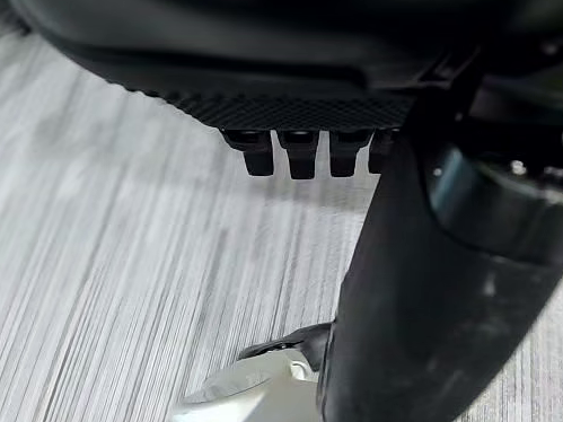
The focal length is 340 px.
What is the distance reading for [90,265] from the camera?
25.74 inches

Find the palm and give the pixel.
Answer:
(320, 71)

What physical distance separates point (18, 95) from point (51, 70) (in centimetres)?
8.3

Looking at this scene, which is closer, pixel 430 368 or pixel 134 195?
pixel 430 368

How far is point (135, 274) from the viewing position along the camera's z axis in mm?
641

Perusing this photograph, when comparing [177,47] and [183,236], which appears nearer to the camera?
[177,47]

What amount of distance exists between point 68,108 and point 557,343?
1.039 meters

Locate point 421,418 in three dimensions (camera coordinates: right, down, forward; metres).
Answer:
(0.030, 0.045, 0.070)

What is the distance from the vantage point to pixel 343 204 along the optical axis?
64.7 centimetres

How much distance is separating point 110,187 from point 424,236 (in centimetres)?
74.1

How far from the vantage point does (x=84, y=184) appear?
71.2 centimetres

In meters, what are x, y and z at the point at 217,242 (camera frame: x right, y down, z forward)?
(-0.114, 0.058, 0.647)

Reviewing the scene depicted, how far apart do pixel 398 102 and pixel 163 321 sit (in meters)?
0.622

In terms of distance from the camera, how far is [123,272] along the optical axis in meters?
0.644

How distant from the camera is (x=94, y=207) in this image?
2.274 ft

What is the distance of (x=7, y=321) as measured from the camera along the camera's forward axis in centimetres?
63.3

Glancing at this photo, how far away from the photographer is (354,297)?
68mm

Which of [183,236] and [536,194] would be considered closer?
[536,194]
